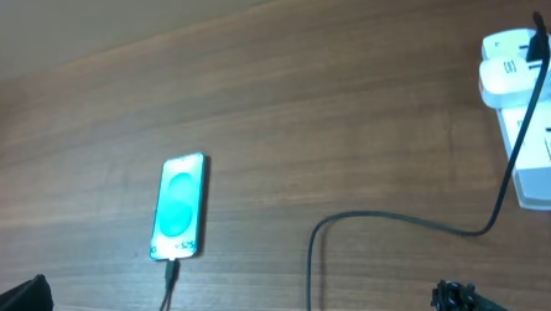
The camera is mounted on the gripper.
Q1. hey which is further back, the surface at [97, 0] or the surface at [331, 268]
A1. The surface at [97, 0] is deeper.

Q2. Estimate the distance between the camera and the surface at [359, 192].
A2. It's 0.454 m away.

Q3. what depth is the surface at [303, 278] at
A3. 0.425 m.

Q4. Does the surface at [518, 150] sit beyond the 0.84 m mark from the camera? Yes or no?
A4. No.

